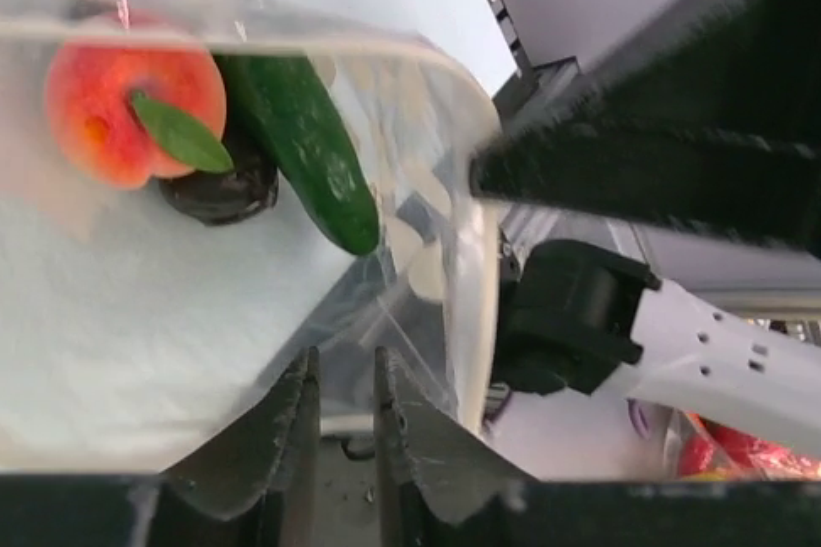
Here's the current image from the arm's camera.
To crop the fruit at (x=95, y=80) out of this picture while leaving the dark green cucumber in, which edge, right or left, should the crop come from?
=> Left.
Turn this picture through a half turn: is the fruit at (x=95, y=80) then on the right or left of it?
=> Right.
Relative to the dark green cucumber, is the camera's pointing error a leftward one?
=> No.
